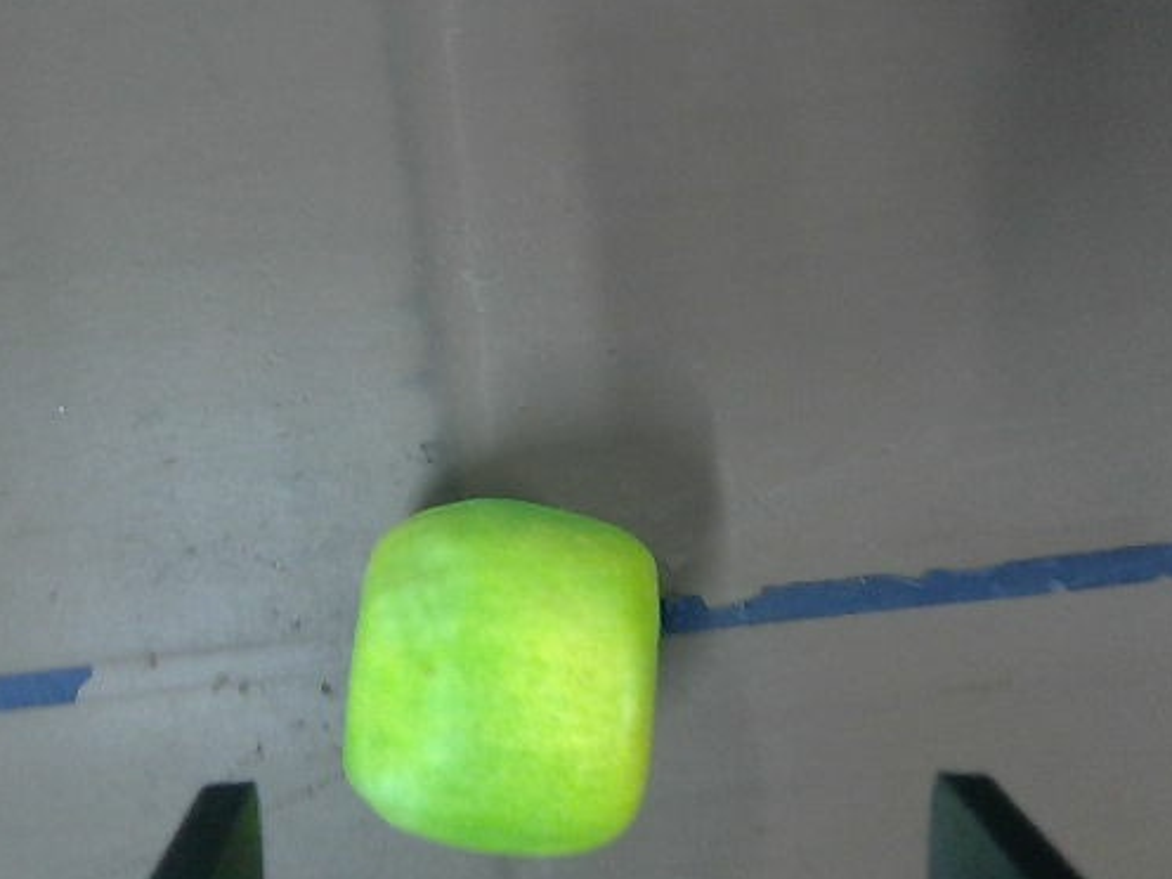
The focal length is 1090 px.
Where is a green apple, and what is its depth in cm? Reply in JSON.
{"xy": [499, 702], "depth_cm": 22.5}
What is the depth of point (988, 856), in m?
0.13
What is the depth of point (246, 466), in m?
0.29
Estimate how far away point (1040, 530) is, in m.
0.28
